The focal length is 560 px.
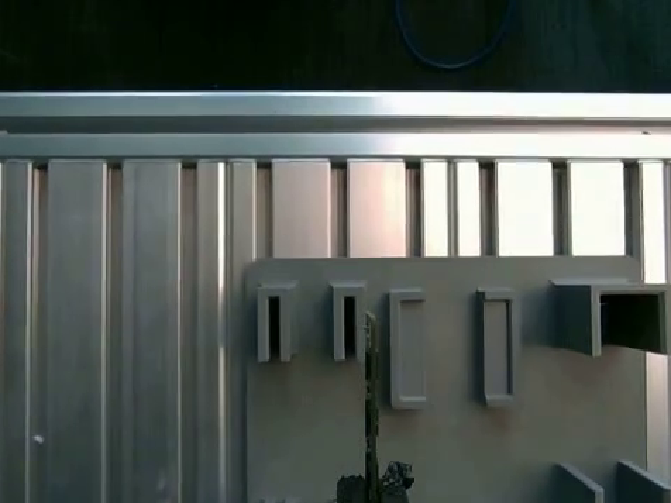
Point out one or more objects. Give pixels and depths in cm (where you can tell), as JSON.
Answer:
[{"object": "grey holder tray", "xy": [478, 441], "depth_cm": 28.5}, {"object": "slatted metal table", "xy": [69, 341], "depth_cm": 28.8}, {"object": "ram", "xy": [372, 385]}]

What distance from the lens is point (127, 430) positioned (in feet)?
0.94

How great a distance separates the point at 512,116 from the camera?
29.9 centimetres

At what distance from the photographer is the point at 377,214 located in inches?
11.62

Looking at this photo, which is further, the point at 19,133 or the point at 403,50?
the point at 403,50

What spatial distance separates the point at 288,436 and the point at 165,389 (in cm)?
6.8

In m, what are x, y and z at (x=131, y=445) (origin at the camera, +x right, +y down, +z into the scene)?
(-0.106, 0.101, 0.287)

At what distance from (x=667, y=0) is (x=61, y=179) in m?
1.26

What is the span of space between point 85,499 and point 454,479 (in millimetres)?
192

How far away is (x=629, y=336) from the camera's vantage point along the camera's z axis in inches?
10.93

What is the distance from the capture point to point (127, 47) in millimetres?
1098

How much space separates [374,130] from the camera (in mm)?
300

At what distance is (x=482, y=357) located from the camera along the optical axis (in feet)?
0.92

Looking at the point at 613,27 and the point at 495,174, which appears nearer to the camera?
the point at 495,174

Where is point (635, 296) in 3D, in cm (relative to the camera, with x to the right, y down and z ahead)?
(14.6, 2.2, 27.0)

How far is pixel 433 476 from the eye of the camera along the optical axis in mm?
284

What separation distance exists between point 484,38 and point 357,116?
938 mm
